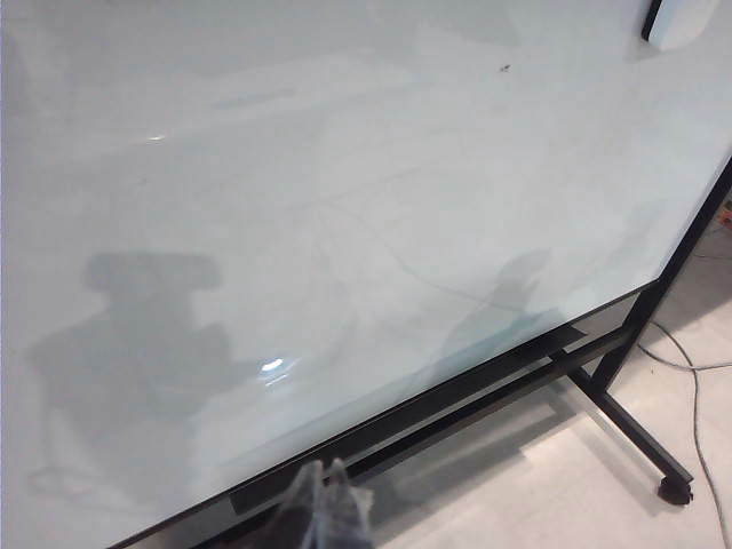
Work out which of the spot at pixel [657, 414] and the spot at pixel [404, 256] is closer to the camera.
the spot at pixel [404, 256]
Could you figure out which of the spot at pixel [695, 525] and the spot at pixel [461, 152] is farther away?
the spot at pixel [695, 525]
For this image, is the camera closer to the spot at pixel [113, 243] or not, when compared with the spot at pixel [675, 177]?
yes
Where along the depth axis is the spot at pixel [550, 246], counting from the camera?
66.3 centimetres
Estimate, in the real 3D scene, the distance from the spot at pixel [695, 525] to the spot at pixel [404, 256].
111.0 centimetres
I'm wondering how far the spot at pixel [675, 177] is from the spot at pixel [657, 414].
86.6 centimetres
